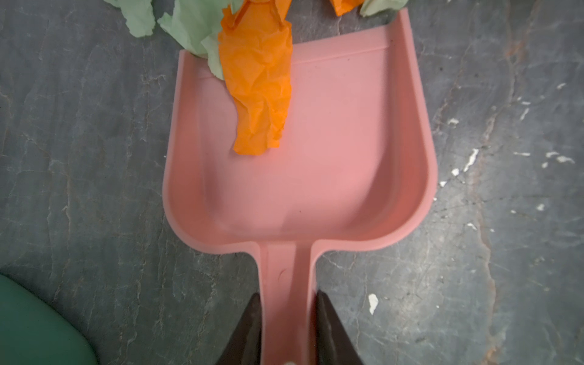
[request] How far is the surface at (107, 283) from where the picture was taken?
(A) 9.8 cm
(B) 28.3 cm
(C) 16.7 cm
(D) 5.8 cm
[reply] (C) 16.7 cm
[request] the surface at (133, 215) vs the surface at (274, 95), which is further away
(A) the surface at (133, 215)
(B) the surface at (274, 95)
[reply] (A) the surface at (133, 215)
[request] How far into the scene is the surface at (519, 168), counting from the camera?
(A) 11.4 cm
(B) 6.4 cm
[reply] (A) 11.4 cm
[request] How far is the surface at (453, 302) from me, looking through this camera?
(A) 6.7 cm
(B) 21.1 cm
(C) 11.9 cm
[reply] (C) 11.9 cm
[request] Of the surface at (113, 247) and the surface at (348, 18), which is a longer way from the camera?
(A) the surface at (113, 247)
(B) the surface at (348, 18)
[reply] (A) the surface at (113, 247)
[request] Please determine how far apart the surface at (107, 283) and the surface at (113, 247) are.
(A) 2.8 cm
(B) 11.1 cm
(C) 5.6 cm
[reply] (A) 2.8 cm
